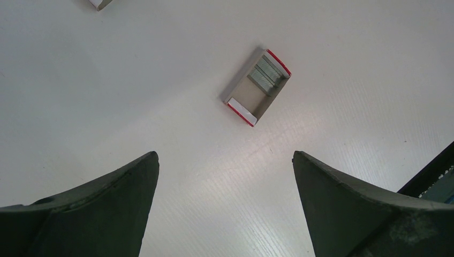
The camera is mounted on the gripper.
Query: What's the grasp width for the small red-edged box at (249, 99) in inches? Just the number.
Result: 1.5
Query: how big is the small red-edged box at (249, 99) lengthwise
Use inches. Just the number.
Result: 2.7
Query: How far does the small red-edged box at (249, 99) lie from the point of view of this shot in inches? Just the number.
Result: 9.2
